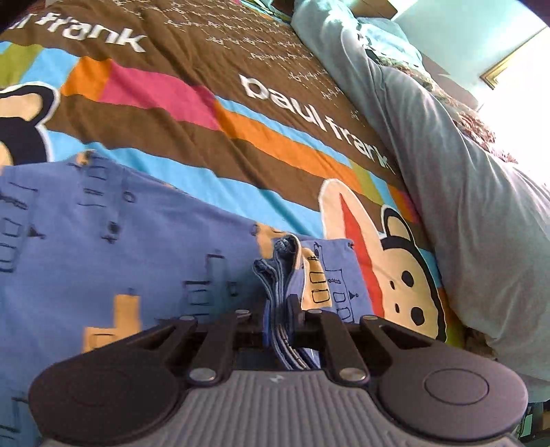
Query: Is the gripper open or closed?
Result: The gripper is closed, pinching a fold of the blue cloth.
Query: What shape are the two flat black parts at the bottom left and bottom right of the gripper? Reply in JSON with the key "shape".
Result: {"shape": "round"}
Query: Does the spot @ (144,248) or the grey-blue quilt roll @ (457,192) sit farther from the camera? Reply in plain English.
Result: The grey-blue quilt roll is further away.
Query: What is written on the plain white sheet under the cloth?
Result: The sheet isn't plain white; it's multicoloured.
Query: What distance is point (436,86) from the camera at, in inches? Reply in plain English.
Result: Roughly 26.6 in from the viewpoint.
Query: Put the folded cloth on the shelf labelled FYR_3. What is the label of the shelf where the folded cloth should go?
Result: The shelf label is FYR_3.
